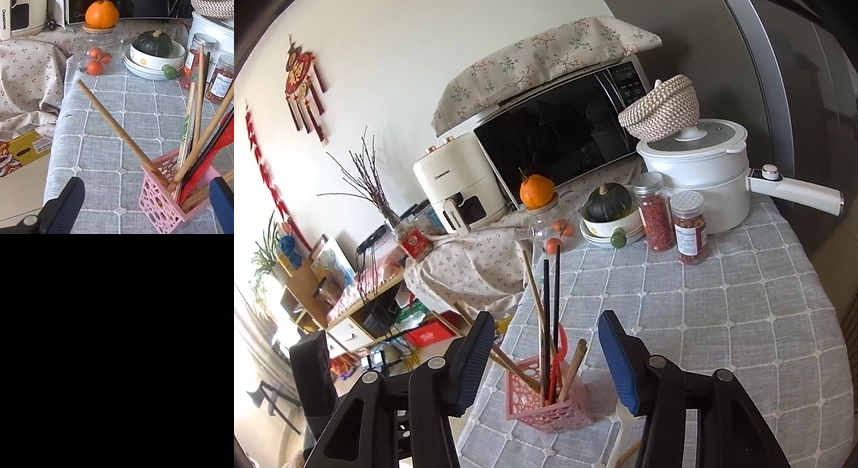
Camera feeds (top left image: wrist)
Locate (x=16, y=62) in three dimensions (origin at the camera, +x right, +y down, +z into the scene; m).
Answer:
(-0.282, -0.153, 0.480)

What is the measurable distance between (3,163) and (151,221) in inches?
22.03

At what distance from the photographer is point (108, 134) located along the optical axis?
1.196 feet

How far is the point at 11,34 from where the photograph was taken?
1.417 feet

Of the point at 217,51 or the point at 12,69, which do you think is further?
the point at 12,69

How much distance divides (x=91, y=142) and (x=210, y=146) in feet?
0.708

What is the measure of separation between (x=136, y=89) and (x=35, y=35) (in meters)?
0.358

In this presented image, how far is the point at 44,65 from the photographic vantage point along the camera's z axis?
53.1 centimetres

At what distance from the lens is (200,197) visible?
20.1 cm

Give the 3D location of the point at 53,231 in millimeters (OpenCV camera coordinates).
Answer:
(-29, 48, 71)

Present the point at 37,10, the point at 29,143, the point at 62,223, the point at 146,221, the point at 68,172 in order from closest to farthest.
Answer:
1. the point at 62,223
2. the point at 146,221
3. the point at 68,172
4. the point at 37,10
5. the point at 29,143

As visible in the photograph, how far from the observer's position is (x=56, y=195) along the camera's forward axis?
10.78 inches

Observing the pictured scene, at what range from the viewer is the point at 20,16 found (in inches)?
17.85

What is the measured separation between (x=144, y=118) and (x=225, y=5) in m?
0.358

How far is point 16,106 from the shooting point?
55.4 cm

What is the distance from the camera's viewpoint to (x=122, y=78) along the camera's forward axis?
507 millimetres

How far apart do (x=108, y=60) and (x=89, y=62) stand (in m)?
0.076

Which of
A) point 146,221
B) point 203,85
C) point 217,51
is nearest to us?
point 203,85

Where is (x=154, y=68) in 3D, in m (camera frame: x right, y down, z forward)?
(0.091, -0.121, 0.469)

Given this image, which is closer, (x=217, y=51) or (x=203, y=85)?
(x=203, y=85)

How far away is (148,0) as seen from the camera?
534mm

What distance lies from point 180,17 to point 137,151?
0.610 m

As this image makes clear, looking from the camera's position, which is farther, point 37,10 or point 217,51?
point 37,10
